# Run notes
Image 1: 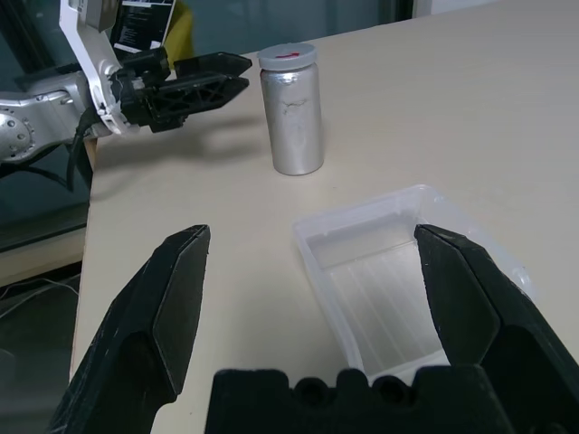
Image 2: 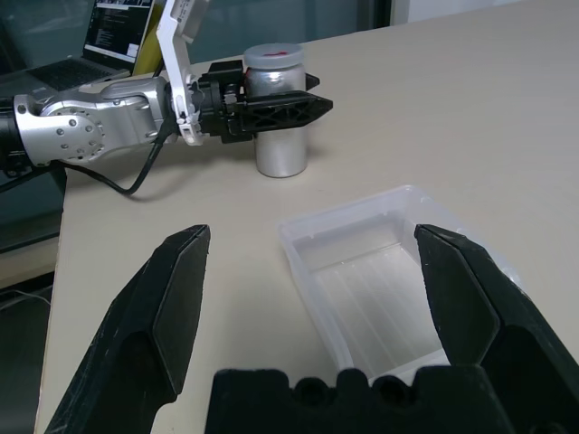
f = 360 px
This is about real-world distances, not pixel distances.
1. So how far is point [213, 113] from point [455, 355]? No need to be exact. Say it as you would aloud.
ten inches
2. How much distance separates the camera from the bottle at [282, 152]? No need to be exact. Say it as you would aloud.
thirteen inches
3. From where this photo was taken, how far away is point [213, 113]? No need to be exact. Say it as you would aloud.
eleven inches
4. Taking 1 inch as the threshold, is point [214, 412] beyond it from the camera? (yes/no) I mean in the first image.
yes
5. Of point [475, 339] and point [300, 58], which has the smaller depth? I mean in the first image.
point [475, 339]
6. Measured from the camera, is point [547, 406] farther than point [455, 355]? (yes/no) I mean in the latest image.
no
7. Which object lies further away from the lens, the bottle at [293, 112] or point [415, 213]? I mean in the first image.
the bottle at [293, 112]
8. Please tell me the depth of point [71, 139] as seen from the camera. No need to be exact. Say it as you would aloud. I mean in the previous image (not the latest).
thirteen inches
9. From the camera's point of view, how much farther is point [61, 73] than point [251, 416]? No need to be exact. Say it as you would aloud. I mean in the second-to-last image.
ten inches
